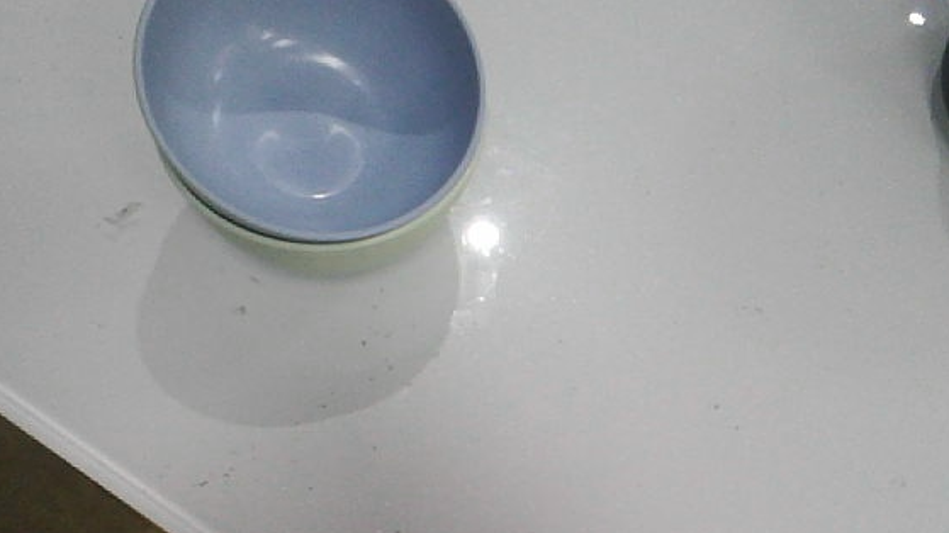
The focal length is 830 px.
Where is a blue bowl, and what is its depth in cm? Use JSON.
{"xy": [314, 117], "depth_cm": 38.4}
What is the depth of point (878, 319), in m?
0.380
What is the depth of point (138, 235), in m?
0.380
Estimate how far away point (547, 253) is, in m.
0.386
